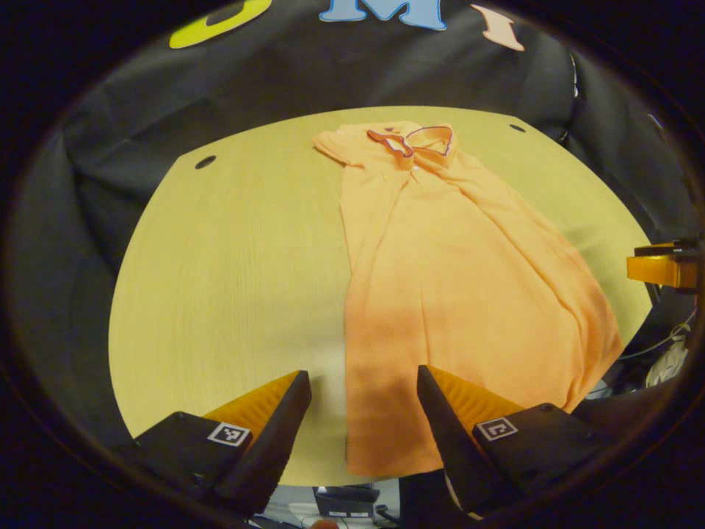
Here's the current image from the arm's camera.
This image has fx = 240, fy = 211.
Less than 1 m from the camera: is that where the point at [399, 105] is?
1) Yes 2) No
1) Yes
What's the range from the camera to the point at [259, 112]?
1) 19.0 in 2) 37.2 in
1) 19.0 in
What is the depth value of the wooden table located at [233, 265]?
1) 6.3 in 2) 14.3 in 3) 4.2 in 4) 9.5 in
4) 9.5 in
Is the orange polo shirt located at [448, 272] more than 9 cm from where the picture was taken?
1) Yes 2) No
1) Yes
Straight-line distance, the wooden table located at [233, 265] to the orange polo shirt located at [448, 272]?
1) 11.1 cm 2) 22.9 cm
2) 22.9 cm
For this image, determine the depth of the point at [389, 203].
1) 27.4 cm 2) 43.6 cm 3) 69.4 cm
1) 27.4 cm
